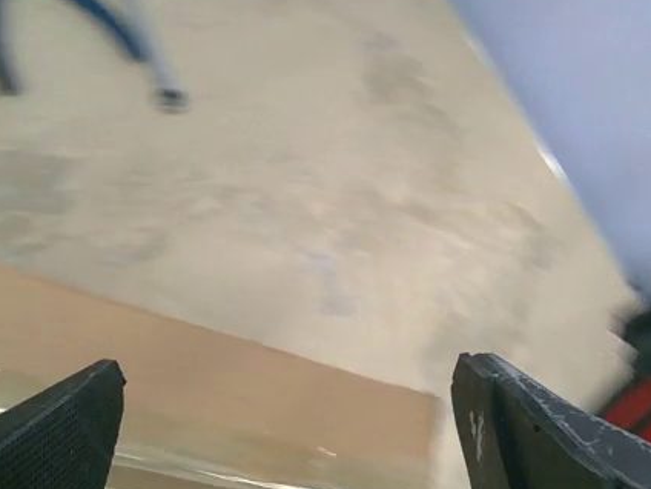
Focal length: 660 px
1. Please report how much more distance separates the camera from the point at [535, 352] than from the point at [83, 225]. Measure in millimeters. Number only.
166
2. Please report how much more distance separates the camera from the point at [532, 349] than from the point at [77, 202]. Measure in millimeters. Number only.
159
3. Please report how much more distance separates the camera from the point at [329, 414] than from the point at [42, 469]. Measure in millimeters. Number only.
190
4. What distance is the point at [185, 36] from the camera at in millimeters? Number only.
565
